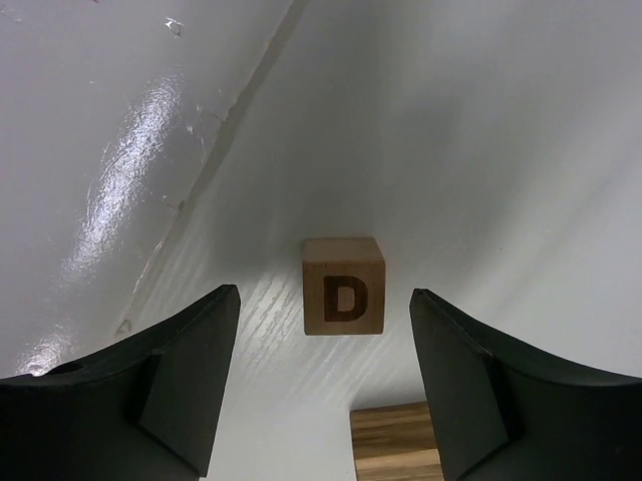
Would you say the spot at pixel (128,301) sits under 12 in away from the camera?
Yes
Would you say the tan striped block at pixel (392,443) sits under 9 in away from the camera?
Yes
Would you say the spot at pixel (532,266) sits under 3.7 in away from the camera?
No
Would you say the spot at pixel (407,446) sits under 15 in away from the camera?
Yes
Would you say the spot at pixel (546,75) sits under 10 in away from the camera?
Yes
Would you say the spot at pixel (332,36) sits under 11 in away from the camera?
Yes
